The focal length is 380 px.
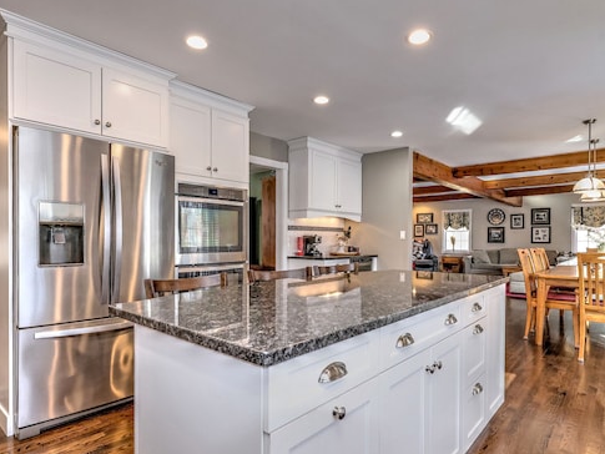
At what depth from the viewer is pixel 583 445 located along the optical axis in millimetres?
1869

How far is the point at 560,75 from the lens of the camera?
2761mm

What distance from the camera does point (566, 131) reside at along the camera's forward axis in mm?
4170

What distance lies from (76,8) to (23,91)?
56 centimetres

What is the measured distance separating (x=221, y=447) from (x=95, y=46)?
2.55 m

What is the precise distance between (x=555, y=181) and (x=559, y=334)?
3743 millimetres

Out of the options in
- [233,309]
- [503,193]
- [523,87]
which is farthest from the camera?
[503,193]

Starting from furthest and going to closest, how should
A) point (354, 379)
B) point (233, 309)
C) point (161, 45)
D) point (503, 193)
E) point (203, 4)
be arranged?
point (503, 193) → point (161, 45) → point (203, 4) → point (233, 309) → point (354, 379)

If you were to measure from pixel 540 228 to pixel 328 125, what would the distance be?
27.5 ft

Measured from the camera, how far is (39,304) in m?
2.26

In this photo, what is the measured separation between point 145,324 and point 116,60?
2.15 meters

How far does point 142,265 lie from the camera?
104 inches

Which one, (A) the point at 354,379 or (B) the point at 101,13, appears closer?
(A) the point at 354,379

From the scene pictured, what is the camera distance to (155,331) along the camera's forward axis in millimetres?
1228

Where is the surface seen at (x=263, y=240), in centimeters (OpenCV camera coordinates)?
(-53, 19, 534)

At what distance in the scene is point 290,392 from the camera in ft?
2.92

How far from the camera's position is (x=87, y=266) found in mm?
2414

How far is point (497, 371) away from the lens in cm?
226

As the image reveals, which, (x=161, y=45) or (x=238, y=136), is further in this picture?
(x=238, y=136)

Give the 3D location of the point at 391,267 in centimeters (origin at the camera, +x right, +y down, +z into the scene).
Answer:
(124, 57, 515)

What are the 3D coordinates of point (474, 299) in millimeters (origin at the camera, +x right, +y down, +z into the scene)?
(915, 388, 1928)

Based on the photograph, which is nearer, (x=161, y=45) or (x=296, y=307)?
(x=296, y=307)

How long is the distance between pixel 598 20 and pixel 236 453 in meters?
2.75
